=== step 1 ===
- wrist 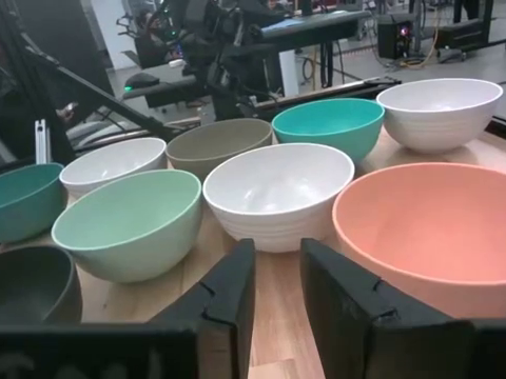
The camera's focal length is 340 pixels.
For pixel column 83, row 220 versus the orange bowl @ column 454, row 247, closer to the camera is the orange bowl @ column 454, row 247.
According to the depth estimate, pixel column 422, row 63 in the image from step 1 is 439.2cm from the camera.
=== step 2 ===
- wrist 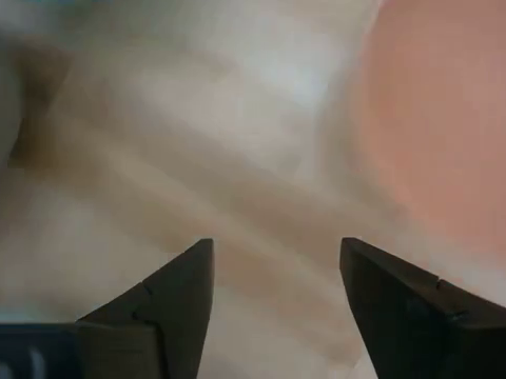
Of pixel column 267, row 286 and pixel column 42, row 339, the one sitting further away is pixel column 267, row 286.
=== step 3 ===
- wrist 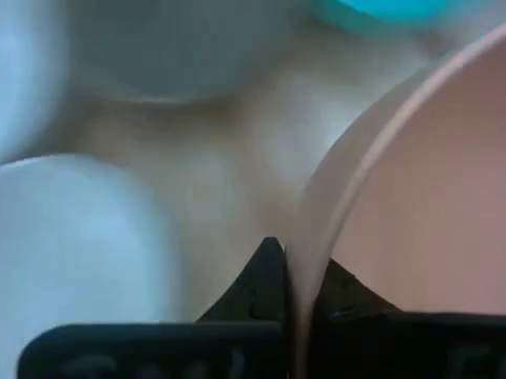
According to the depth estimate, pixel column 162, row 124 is 28.9cm from the camera.
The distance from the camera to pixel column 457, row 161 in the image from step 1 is 44.7cm.
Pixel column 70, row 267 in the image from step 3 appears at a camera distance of 22.1cm.
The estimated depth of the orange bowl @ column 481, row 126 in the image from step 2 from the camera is 21.0cm.
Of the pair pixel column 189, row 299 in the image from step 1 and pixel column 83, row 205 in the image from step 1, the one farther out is pixel column 83, row 205 in the image from step 1.
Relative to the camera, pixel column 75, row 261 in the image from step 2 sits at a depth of 23.4cm.
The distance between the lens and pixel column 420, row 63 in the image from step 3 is 27.8cm.
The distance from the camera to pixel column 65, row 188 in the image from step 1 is 48.6cm.
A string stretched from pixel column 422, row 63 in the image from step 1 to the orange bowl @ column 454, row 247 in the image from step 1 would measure 483.3cm.
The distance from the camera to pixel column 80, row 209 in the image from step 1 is 36.0cm.
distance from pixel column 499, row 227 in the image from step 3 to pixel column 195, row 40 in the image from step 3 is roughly 24.0cm
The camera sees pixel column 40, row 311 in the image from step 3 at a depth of 20.9cm.
